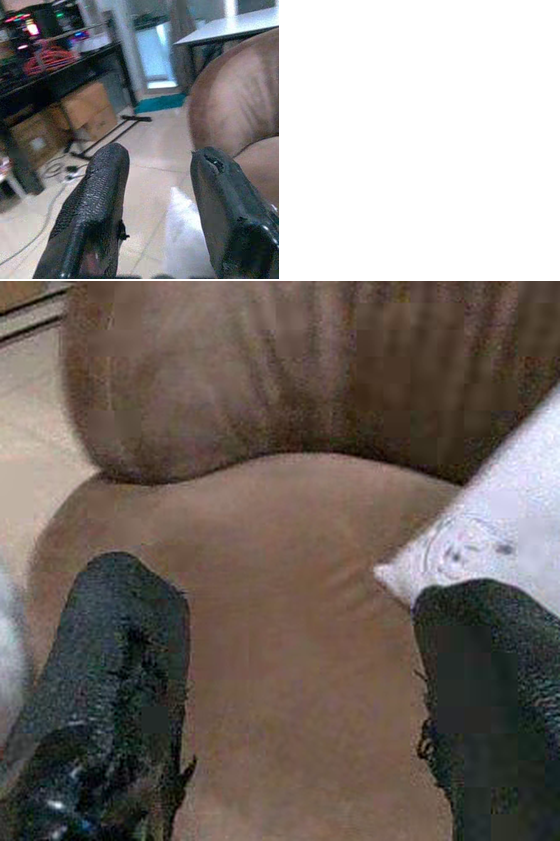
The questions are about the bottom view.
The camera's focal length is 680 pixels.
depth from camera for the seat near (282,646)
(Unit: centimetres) 61.5 cm
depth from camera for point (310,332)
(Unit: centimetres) 79.4 cm
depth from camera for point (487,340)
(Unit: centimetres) 74.5 cm
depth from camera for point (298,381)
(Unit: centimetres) 82.4 cm
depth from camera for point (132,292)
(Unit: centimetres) 70.4 cm
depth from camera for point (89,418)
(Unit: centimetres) 75.2 cm
